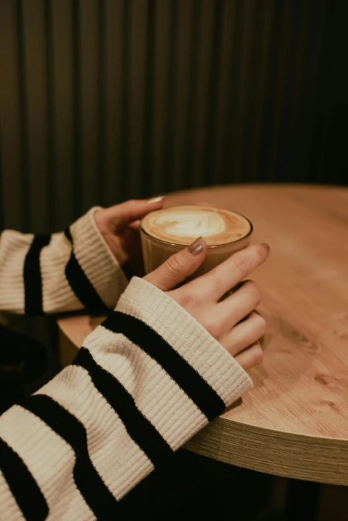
the glass cup located at (169,247) span: 89 mm
length (the coffee cup located at (189,229)): 95 mm
d(the glass cup located at (169,247), the coffee cup located at (189,229)): 38 mm
